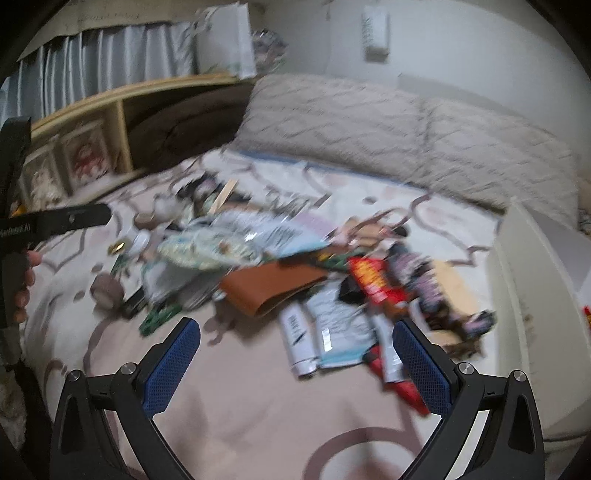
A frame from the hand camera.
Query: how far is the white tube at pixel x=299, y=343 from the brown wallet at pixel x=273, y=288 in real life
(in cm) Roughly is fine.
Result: About 5 cm, straight-line.
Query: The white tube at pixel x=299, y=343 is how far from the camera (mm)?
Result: Close to 182 mm.
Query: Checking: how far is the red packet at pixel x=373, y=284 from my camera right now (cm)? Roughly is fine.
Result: About 21 cm.
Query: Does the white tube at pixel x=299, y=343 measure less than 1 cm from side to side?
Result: No
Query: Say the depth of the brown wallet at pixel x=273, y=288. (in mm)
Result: Roughly 194 mm.
